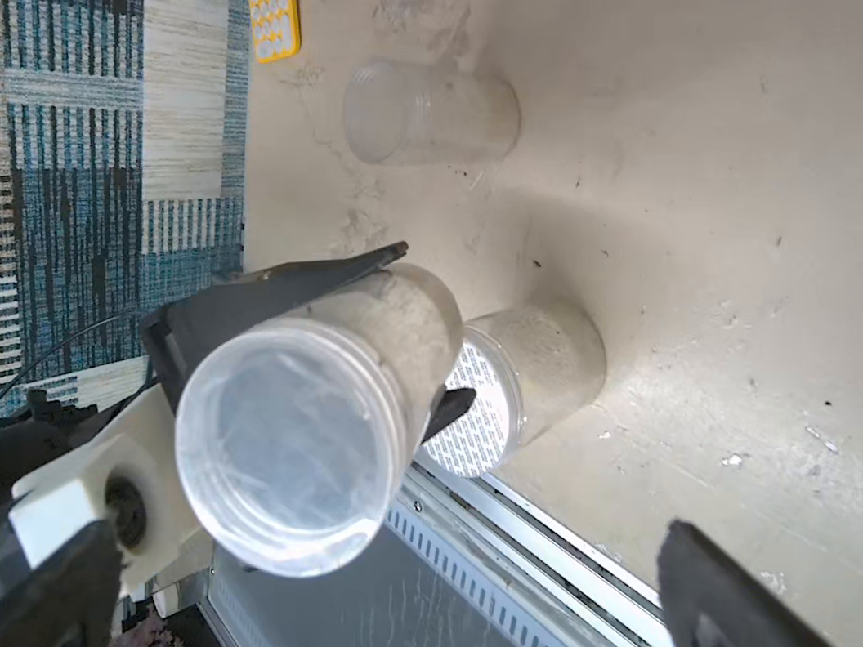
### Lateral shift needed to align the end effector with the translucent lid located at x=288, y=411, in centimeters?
left 2.4 centimeters

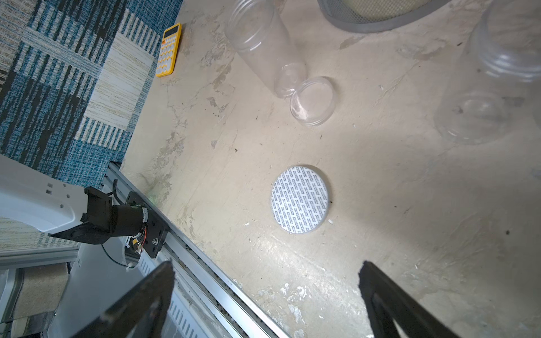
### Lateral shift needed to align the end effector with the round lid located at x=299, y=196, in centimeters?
right 4.2 centimeters

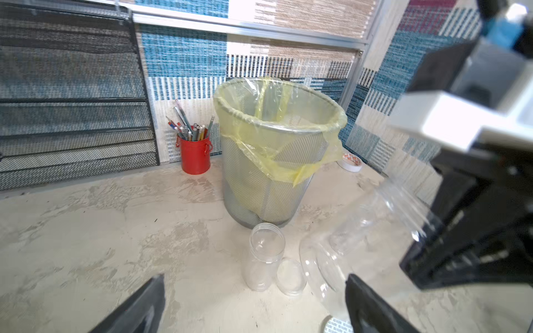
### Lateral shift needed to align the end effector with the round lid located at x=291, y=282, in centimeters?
right 6.9 centimeters

